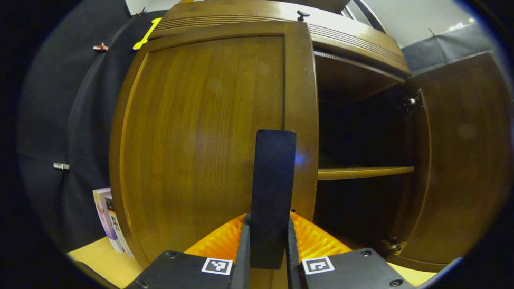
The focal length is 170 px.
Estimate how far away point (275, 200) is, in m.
0.11
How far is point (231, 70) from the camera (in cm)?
17.0
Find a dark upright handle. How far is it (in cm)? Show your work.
Pixel: (273, 178)
Endpoints: (251, 197), (291, 201)
Apparent size = √((291 − 251)² + (201 − 197)²) = 40 px
Real size ≈ 2.8 cm
Depth = focal length × real size / apparent size = 170 × 2.8 / 40 = 11.9 cm
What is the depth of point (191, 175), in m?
0.16
